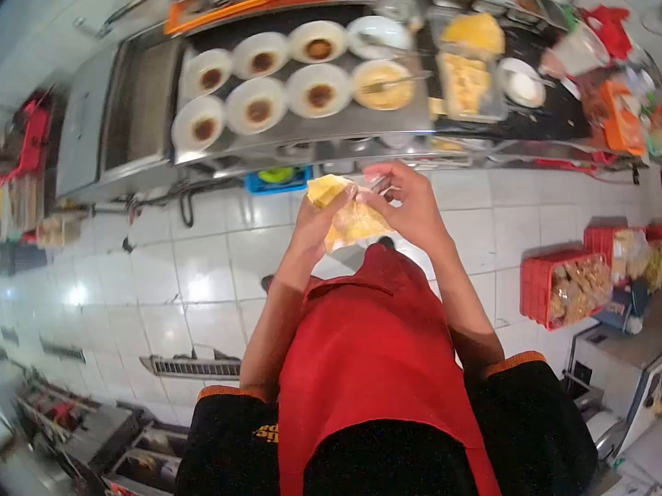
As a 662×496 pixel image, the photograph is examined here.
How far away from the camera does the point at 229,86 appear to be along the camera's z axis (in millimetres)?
764

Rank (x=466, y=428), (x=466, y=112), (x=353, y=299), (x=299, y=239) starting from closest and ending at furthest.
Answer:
(x=466, y=428), (x=299, y=239), (x=353, y=299), (x=466, y=112)

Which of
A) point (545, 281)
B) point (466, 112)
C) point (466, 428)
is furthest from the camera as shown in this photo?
point (545, 281)

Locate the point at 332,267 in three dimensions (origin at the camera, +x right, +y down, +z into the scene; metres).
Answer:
(0.009, 0.094, 1.395)

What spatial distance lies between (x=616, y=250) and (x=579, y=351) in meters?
0.90

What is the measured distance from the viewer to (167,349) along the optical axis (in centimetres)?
161.1

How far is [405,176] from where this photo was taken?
0.36 m

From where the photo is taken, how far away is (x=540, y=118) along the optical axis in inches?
26.65

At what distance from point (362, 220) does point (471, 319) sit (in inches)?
8.90

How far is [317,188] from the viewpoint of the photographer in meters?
0.43

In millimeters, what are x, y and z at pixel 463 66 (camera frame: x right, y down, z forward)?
(368, -530, 630)

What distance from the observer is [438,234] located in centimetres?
36.5

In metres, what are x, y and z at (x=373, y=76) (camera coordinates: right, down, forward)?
(0.104, -0.466, 0.662)

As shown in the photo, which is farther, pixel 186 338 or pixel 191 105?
pixel 186 338

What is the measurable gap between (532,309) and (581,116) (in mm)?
1232

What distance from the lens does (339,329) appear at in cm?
40.3

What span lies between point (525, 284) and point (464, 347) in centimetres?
148.0

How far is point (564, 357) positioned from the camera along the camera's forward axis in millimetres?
1693

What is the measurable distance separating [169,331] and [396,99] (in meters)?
1.83

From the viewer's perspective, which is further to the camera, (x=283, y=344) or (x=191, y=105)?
(x=191, y=105)

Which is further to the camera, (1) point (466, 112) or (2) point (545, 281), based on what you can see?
(2) point (545, 281)

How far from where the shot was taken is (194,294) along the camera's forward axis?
1.60 meters

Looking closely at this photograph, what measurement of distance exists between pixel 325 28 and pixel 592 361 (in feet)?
8.54
